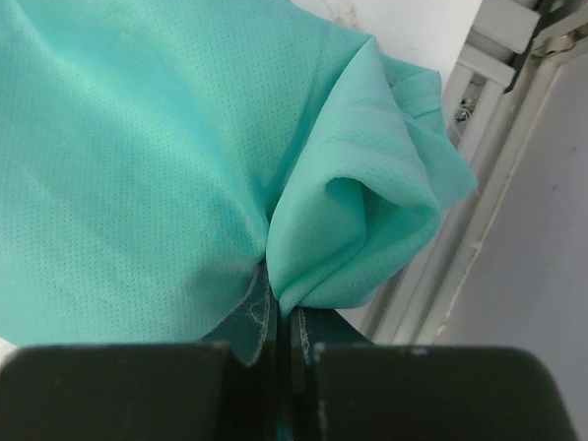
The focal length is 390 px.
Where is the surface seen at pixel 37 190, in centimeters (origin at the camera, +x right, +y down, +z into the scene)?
(-9.1, -1.1, 13.4)

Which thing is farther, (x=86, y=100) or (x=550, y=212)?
(x=550, y=212)

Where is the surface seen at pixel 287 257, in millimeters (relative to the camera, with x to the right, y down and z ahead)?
(-2, 10, 107)

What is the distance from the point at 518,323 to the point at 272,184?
12.6 centimetres

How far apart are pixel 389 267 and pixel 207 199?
0.219 ft

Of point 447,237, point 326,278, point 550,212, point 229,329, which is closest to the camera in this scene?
point 229,329

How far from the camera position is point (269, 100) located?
0.13 m

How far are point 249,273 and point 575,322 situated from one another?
0.12m

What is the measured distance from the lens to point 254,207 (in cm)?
13.0

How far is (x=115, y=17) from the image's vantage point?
0.436ft

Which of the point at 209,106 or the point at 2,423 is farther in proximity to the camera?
the point at 209,106

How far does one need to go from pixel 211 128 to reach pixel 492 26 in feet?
0.50

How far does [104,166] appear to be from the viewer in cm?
13.8

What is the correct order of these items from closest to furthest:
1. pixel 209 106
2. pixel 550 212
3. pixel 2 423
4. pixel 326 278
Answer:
pixel 2 423 → pixel 326 278 → pixel 209 106 → pixel 550 212

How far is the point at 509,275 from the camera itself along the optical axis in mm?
185

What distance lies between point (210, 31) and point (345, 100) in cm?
5.1

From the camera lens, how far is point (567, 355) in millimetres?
140

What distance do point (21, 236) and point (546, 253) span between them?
0.686ft

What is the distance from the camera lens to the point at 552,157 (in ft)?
0.62

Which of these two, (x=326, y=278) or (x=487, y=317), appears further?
(x=487, y=317)

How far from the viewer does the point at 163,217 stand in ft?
0.45

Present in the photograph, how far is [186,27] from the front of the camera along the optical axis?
127 mm

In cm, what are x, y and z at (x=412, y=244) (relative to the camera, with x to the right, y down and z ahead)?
(3.3, 0.7, 10.8)
